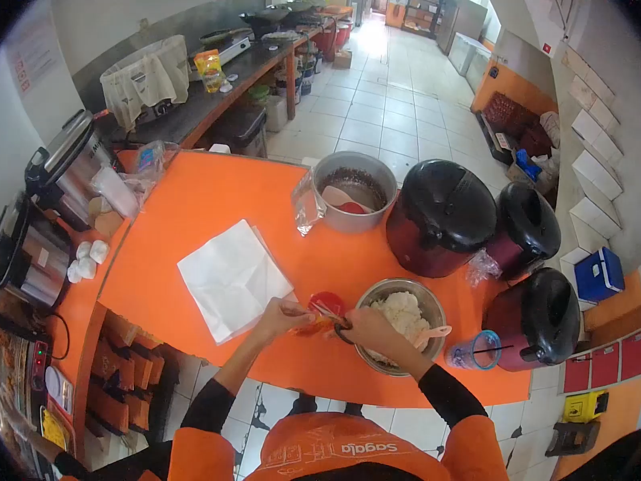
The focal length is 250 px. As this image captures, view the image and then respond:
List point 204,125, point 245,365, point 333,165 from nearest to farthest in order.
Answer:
point 245,365
point 333,165
point 204,125

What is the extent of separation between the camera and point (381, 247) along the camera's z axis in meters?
0.73

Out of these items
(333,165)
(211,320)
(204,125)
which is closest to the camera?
(211,320)

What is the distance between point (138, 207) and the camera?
0.68 m

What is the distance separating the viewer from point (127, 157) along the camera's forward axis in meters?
0.84

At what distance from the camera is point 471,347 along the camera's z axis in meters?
0.44

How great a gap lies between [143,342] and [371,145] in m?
2.42

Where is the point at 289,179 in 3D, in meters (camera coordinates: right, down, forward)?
(-0.100, -0.200, 0.784)

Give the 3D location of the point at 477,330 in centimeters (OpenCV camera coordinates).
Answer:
(47.1, 26.8, 59.1)

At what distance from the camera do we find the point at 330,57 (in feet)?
9.43

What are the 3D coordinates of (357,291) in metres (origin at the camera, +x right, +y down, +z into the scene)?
(0.109, 0.149, 0.708)

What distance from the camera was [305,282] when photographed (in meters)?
0.71

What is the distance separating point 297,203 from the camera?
2.277ft

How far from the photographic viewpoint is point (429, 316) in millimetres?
570

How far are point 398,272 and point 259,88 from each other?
7.084ft

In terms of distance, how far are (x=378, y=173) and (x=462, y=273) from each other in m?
0.41

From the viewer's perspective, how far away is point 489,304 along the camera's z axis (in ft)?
2.32

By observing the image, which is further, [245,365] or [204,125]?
[204,125]

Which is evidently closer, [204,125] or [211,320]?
[211,320]

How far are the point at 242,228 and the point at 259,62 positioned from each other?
5.058ft

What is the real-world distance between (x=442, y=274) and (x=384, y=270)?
181 millimetres

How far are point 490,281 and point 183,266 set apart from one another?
3.244ft
